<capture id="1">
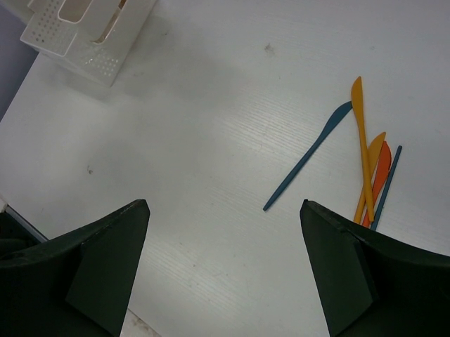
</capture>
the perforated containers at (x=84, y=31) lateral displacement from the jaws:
left 19.2cm
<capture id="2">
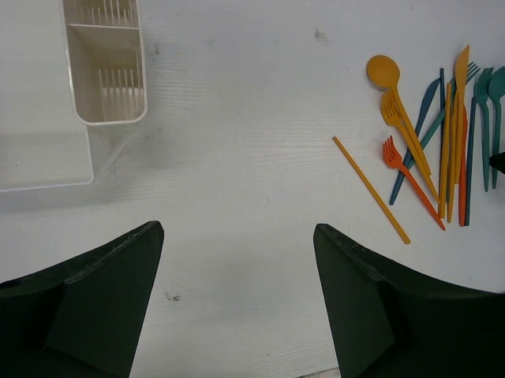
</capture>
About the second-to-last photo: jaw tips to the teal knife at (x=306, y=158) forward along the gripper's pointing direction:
16.4cm
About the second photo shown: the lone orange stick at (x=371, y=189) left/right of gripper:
right
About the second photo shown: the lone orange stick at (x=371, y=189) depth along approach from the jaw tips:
18.0cm
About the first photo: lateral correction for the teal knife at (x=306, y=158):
right 10.7cm
